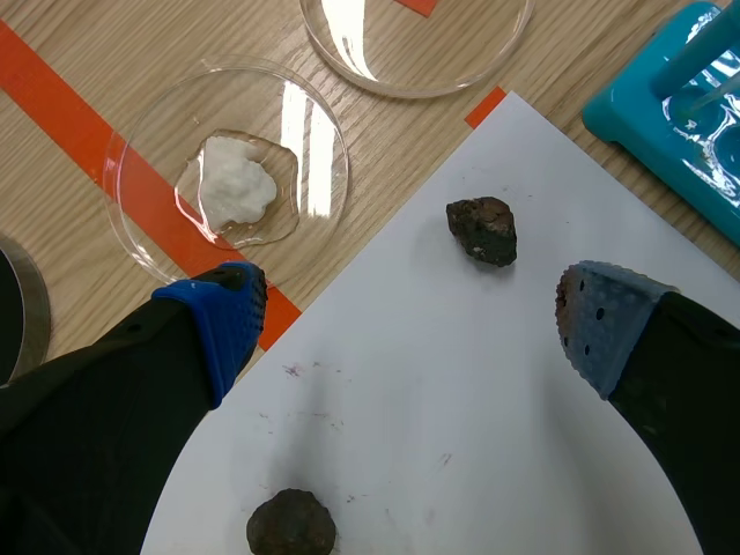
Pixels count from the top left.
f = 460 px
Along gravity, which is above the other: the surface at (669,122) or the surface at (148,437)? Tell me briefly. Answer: It's the surface at (148,437).
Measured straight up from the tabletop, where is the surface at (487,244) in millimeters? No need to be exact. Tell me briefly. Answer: It's 16 millimeters up.
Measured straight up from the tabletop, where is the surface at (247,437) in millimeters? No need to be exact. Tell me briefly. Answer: Its height is 0 millimeters.
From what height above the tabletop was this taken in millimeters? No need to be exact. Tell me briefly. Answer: It's 167 millimeters up.
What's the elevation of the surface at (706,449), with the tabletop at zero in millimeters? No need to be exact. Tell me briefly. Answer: Its height is 84 millimeters.
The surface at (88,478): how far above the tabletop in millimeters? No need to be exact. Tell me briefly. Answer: It's 101 millimeters up.
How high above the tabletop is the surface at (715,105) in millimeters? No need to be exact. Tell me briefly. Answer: Its height is 20 millimeters.
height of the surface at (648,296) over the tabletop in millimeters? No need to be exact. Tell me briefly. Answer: It's 79 millimeters up.
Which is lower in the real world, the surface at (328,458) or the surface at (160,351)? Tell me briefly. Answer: The surface at (328,458) is lower.
